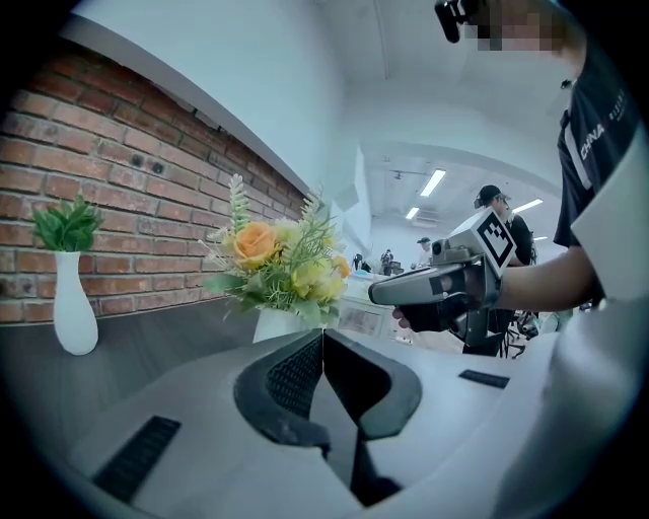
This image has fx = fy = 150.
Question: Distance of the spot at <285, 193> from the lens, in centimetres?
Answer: approx. 93.0 centimetres

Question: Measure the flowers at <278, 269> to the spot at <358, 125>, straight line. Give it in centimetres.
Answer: approx. 176.3 centimetres

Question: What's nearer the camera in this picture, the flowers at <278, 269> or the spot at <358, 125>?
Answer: the flowers at <278, 269>

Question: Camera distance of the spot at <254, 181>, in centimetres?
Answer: approx. 67.5 centimetres

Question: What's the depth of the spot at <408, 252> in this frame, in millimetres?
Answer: approx. 4326 millimetres

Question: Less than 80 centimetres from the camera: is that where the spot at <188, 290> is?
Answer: yes

